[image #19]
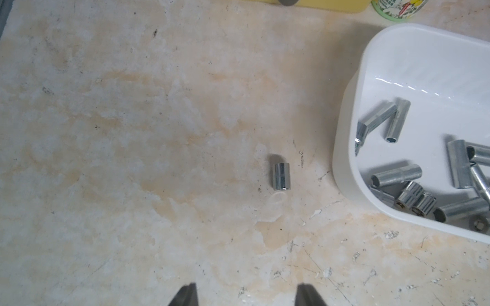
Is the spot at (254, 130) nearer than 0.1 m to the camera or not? nope
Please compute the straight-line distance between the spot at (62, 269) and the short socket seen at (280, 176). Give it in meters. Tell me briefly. Roughly 0.223 m in a straight line.
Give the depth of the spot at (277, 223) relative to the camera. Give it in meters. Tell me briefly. It's roughly 0.231 m from the lens.
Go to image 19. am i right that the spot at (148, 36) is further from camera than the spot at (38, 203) yep
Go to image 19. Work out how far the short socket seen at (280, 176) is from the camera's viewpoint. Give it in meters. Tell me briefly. About 0.227 m from the camera.
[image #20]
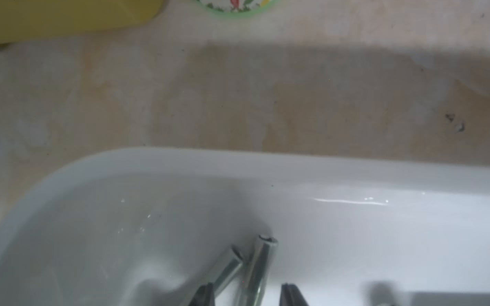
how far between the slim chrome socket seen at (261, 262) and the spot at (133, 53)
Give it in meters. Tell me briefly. I get 0.119 m.
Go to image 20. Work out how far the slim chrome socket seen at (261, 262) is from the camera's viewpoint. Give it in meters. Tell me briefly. It's roughly 0.108 m from the lens.
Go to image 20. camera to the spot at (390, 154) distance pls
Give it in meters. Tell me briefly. Maybe 0.113 m.
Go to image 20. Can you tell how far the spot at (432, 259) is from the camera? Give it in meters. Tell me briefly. 0.107 m or so.
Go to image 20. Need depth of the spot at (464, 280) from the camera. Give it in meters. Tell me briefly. I'd estimate 0.106 m.
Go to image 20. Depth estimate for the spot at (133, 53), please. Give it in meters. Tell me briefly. Roughly 0.125 m from the viewpoint.
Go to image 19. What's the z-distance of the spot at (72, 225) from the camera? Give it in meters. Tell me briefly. 0.228 m from the camera.
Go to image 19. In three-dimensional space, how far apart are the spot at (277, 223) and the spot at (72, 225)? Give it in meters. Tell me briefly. Approximately 0.201 m.
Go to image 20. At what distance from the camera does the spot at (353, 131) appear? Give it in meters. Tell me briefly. Around 0.115 m.
